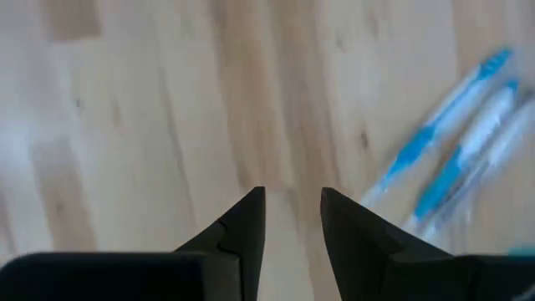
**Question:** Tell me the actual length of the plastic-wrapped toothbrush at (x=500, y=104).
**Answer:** 0.13 m

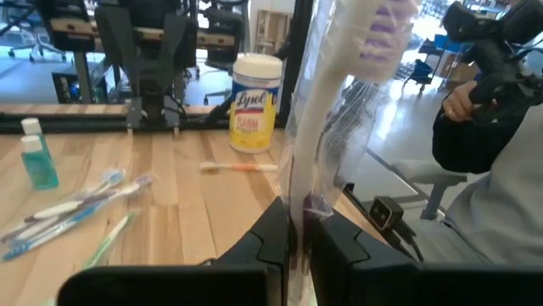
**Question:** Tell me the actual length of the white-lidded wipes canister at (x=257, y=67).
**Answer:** 0.22 m

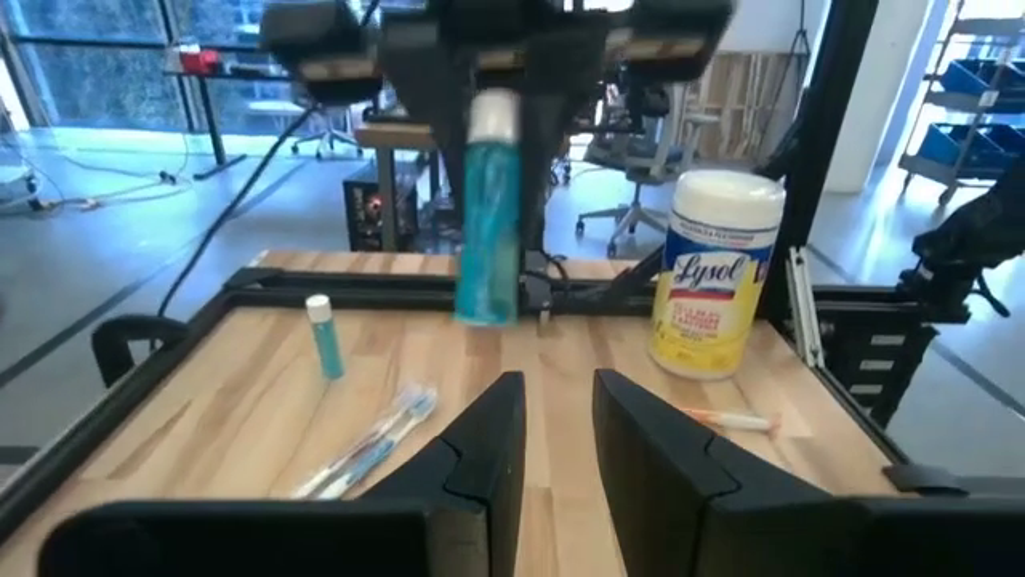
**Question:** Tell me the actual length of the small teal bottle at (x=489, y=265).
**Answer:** 0.09 m

